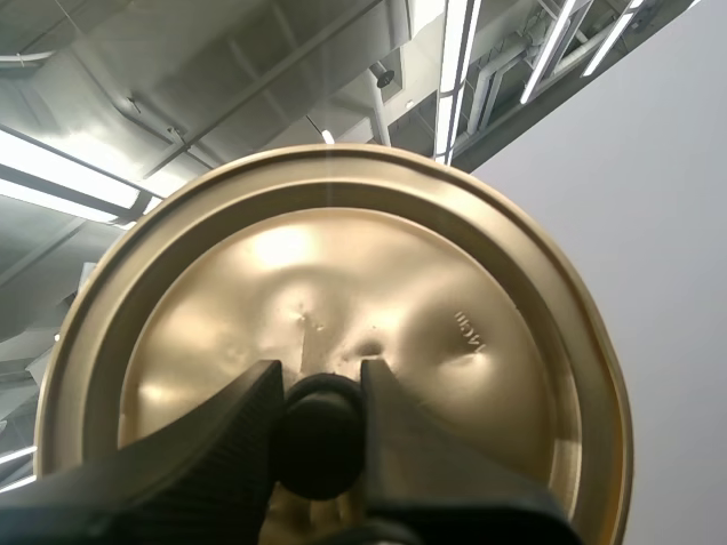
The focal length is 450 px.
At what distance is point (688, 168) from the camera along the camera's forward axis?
0.313 metres

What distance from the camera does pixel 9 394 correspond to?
6.856 feet

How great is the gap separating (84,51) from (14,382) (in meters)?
1.866

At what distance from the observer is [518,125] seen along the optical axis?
211.4cm

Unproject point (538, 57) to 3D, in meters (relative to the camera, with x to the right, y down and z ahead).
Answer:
(0.674, -0.826, 1.679)

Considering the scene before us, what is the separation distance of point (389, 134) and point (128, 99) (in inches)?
44.28

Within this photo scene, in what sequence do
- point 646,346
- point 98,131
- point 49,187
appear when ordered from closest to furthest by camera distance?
point 646,346, point 49,187, point 98,131

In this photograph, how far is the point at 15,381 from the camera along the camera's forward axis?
2103mm

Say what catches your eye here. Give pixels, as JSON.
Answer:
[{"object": "lid", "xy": [340, 272]}]

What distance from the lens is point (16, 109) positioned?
0.955 meters

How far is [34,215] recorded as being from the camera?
115.6cm

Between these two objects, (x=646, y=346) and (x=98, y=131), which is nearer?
(x=646, y=346)

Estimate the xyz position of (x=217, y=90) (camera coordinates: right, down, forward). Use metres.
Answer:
(-0.365, -0.455, 1.110)

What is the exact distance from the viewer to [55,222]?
120.8cm

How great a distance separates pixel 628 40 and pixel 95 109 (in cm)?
204.8

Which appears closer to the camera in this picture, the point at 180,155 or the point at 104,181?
the point at 104,181

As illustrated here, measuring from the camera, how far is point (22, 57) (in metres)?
0.885

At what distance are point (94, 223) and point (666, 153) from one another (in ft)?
4.543
